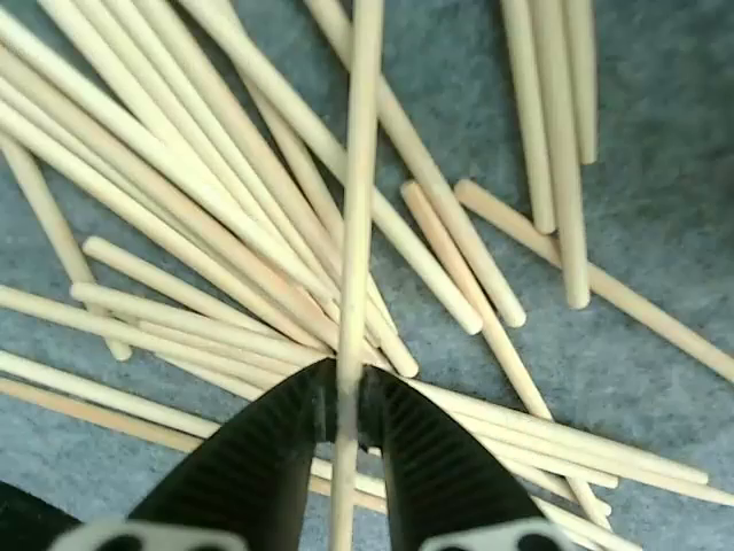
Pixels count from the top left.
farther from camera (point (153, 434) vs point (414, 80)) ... point (153, 434)
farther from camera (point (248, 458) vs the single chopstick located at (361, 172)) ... single chopstick located at (361, 172)
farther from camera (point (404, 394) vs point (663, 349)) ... point (663, 349)
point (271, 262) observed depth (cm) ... 13.6
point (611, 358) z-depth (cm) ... 15.4
